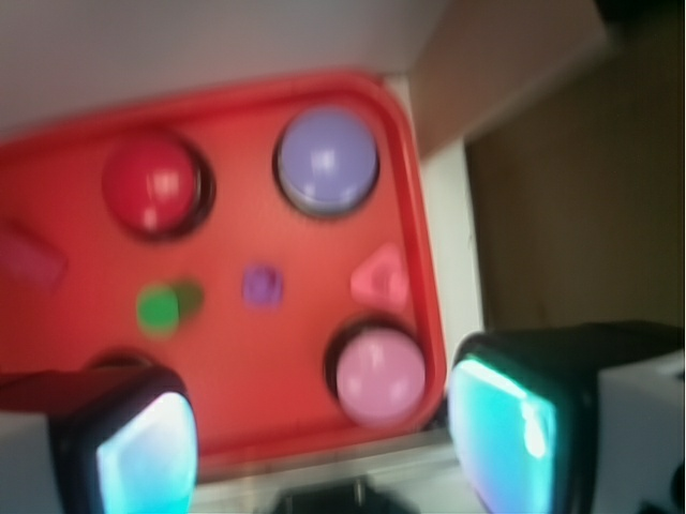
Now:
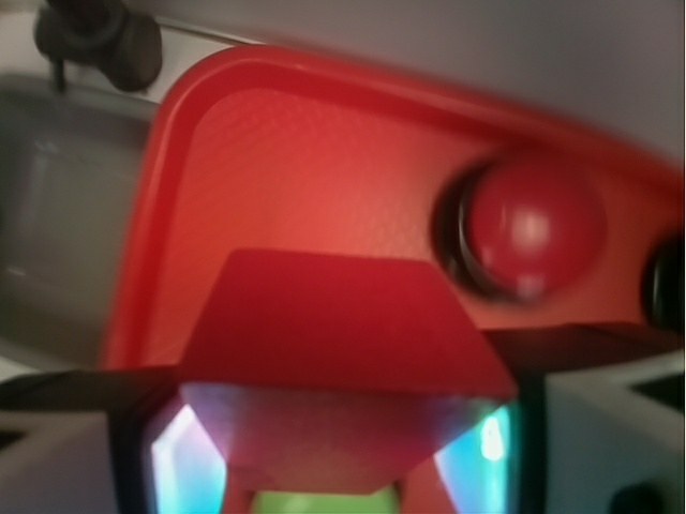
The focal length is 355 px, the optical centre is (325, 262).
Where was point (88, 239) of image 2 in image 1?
out of view
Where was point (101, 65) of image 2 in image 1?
out of view
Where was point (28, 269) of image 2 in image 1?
out of view
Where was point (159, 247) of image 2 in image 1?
out of view
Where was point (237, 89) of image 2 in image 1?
out of view
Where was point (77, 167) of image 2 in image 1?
out of view
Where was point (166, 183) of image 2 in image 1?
out of view
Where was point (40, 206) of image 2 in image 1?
out of view
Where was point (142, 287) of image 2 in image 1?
out of view
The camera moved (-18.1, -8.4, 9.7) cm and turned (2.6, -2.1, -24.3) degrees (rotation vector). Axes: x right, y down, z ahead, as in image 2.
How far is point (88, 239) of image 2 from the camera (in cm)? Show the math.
Match in image 1: out of view, so can't triangulate
Depth by eye ≈ 20.7 cm
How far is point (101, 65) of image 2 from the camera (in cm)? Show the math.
Match in image 1: out of view, so can't triangulate
Depth by eye ≈ 16.2 cm
